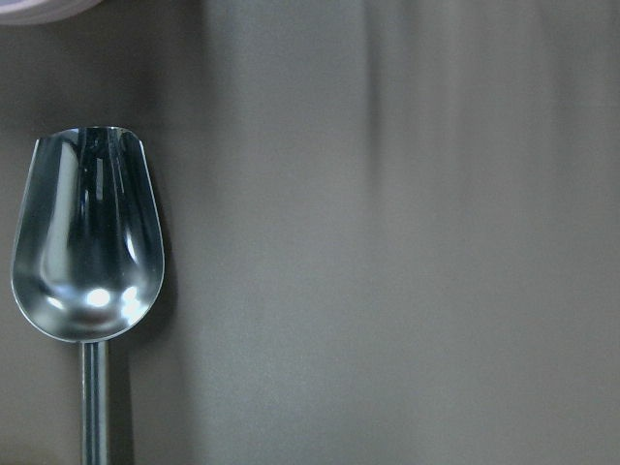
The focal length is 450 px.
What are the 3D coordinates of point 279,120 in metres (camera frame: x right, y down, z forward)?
(-0.024, -0.083, 0.337)

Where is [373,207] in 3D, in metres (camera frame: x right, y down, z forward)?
(0.049, -0.018, 0.351)

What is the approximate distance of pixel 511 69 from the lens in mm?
348

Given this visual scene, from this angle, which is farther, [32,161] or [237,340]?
[237,340]

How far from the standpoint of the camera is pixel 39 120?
0.320m

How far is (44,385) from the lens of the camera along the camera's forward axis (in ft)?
1.117

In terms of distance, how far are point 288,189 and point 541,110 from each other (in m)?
0.210

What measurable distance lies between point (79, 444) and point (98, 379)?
78 millimetres

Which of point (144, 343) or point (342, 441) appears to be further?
point (342, 441)

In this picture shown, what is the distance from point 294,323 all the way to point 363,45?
0.722 feet

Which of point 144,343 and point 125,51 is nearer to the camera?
point 125,51

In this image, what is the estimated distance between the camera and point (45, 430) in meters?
0.344

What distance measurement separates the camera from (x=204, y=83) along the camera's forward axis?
1.078 ft

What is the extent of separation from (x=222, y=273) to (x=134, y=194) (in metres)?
0.087

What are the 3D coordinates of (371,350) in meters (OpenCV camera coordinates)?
(0.049, 0.097, 0.364)

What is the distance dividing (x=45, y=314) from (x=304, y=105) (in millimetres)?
233

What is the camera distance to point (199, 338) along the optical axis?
1.147 ft

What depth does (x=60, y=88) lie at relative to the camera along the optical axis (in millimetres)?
319

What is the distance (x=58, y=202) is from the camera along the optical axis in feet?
1.005

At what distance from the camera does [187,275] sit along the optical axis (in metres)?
0.343

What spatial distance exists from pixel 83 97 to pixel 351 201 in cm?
21.0
